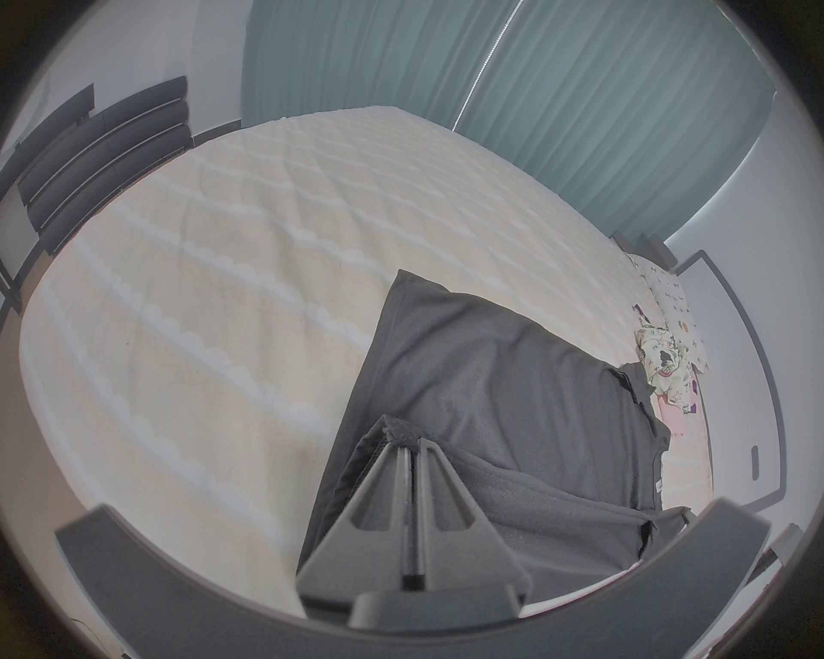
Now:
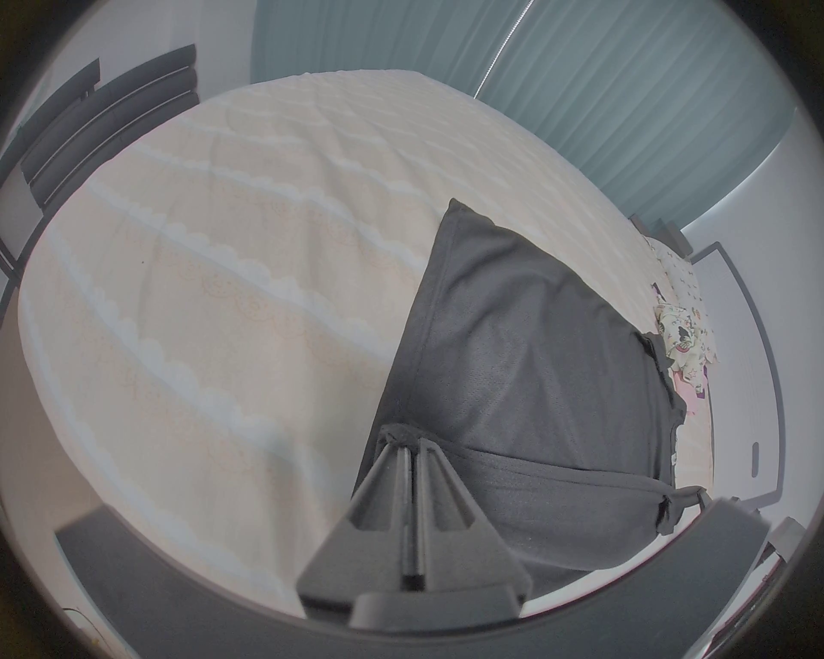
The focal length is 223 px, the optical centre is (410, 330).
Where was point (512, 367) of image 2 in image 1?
[450, 438]
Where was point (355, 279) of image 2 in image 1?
[303, 364]
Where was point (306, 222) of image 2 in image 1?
[261, 308]
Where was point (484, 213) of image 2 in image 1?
[436, 276]
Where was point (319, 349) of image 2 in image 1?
[271, 431]
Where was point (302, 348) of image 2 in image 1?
[258, 430]
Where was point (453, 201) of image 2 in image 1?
[401, 272]
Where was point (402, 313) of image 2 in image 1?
[344, 394]
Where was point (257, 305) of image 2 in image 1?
[221, 392]
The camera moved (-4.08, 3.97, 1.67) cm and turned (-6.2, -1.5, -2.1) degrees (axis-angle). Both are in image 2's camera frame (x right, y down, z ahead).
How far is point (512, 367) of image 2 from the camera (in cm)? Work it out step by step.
Same point in image 1: (450, 438)
Lens distortion: too large to triangulate
Estimated depth ≈ 15.0 cm
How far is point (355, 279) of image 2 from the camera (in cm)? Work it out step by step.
Same point in image 1: (303, 364)
Lens distortion: small
With the camera's turn undone = (303, 364) rotated by (6.2, 1.5, 2.1) degrees = (310, 336)
Parallax in y = 336 - 279 = 57 px
Pixels from centre = 336 - 330 = 6 px
Depth = (focal length · move down - pixels from centre · move ahead) / parallax = (223 · 3.97 - 6 · 1.67) / 57 = (885.31 - 10.02) / 57 = 875.29 / 57 = 15.4 cm
